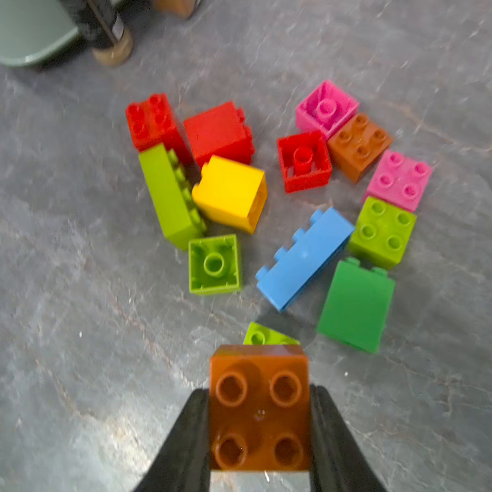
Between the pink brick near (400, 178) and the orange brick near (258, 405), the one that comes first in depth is the orange brick.
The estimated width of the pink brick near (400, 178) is 0.033 m.
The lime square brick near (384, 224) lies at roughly 0.174 m from the camera.
